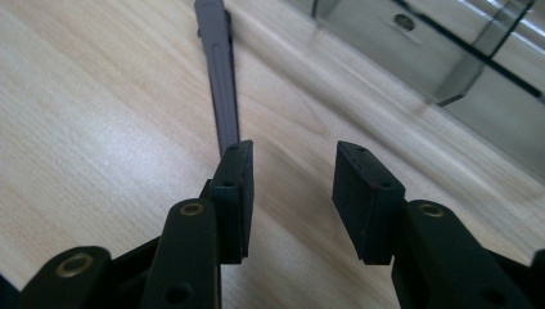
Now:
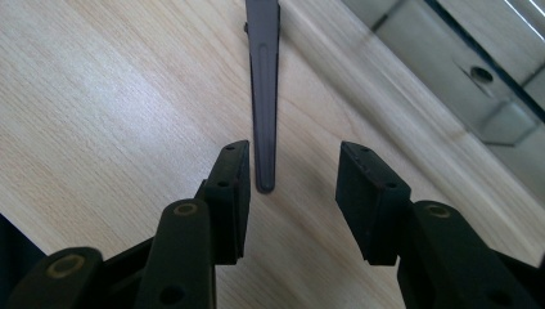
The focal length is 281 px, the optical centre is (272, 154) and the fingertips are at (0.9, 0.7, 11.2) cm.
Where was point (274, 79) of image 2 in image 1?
[230, 75]
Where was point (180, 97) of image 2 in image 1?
[145, 105]
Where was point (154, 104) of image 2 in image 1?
[122, 116]
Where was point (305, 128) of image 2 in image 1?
[266, 119]
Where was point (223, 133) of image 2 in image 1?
[187, 134]
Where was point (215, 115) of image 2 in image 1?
[179, 118]
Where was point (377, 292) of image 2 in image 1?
[381, 297]
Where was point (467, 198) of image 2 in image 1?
[441, 170]
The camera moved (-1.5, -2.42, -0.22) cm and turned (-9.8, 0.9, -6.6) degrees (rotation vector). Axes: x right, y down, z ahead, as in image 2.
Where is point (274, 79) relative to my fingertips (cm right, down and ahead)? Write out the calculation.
Match in image 1: (230, 75)
Lens distortion: small
Without the rotation = (230, 75) rotated by (9.8, -0.9, 6.6) degrees = (235, 15)
Parallax in y = 15 - 79 = -64 px
Pixels from centre = 15 - 154 = -139 px
Depth = (focal length × move down - pixels from centre × move ahead) / parallax = (281 × (-2.42) - (-139) × (-0.22)) / (-64) = (-680.02 - 30.58) / (-64) = -710.6 / (-64) = 11.1 cm
Right of the camera = (x - centre x) × depth / focal length = (274 - 272) × 11.1 / 281 = 0.1 cm
Down from the camera = (y - centre y) × depth / focal length = (79 - 154) × 11.1 / 281 = -3.0 cm
Offset = (right, down, depth) - fingertips = (0.1, -3.0, 11.1) - (0.9, 0.7, 11.2) = (-0.8, -3.7, -0.1) cm
Would the fingertips close on that exact spot? no
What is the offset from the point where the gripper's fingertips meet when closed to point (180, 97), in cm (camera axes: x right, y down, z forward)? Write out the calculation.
Match in image 1: (145, 105)
Lens distortion: small
Without the rotation = (145, 105) rotated by (9.8, -0.9, 6.6) degrees = (143, 37)
Parallax in y = 37 - 97 = -60 px
Pixels from centre = 37 - 154 = -117 px
Depth = (focal length × move down - pixels from centre × move ahead) / parallax = (281 × (-2.42) - (-117) × (-0.22)) / (-60) = (-680.02 - 25.74) / (-60) = -705.76 / (-60) = 11.8 cm
Right of the camera = (x - centre x) × depth / focal length = (180 - 272) × 11.8 / 281 = -3.9 cm
Down from the camera = (y - centre y) × depth / focal length = (97 - 154) × 11.8 / 281 = -2.4 cm
Offset = (right, down, depth) - fingertips = (-3.9, -2.4, 11.8) - (0.9, 0.7, 11.2) = (-4.8, -3.1, 0.6) cm
Would the fingertips close on that exact spot? no
